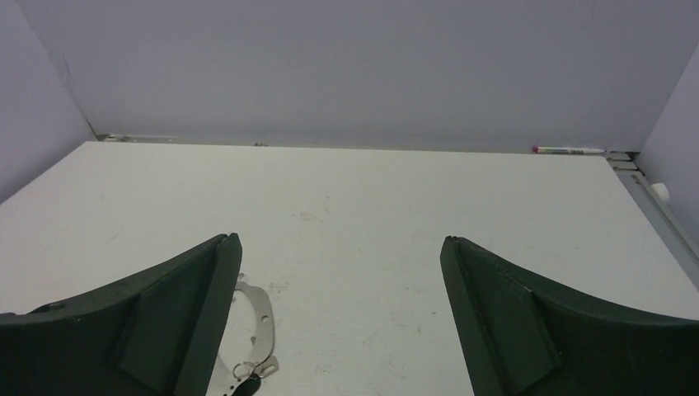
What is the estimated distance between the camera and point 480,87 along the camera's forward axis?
64.3 cm

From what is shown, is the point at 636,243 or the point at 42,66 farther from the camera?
the point at 42,66

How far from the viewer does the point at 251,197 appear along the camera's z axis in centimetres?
62.3

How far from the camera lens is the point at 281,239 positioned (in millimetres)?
538

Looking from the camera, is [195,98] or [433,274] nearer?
[433,274]

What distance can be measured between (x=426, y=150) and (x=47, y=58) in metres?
0.83

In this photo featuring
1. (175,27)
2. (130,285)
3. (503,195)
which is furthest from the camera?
(175,27)

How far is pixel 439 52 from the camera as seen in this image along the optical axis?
0.61 m

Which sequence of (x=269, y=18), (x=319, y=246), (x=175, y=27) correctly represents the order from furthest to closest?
(x=175, y=27)
(x=269, y=18)
(x=319, y=246)

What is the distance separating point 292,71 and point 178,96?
273 millimetres

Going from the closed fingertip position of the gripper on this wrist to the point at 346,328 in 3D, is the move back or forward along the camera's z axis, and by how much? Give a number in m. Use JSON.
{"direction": "forward", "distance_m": 0.267}

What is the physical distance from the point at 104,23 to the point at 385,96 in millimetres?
564

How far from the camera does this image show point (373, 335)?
16.04 inches

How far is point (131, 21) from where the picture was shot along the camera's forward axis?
674mm

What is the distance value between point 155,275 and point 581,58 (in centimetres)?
69.8

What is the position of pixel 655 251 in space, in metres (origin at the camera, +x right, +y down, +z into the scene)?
(0.410, 0.071, 0.468)

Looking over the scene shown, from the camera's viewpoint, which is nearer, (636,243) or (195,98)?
(636,243)

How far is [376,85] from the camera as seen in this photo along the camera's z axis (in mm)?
674

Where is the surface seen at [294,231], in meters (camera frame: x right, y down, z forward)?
(-0.080, 0.052, 0.551)

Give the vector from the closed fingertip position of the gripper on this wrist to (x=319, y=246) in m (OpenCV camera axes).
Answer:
(-0.037, 0.053, 0.373)

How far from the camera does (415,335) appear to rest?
404 millimetres

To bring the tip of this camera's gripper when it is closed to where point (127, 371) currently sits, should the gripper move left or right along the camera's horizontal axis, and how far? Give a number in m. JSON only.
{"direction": "left", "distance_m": 0.043}

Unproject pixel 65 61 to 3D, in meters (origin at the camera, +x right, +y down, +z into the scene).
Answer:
(-0.606, -0.293, 0.760)

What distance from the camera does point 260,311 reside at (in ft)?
1.45

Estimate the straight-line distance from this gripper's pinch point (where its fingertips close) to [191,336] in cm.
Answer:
6.6

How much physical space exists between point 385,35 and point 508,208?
0.35 meters

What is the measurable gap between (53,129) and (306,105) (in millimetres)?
568
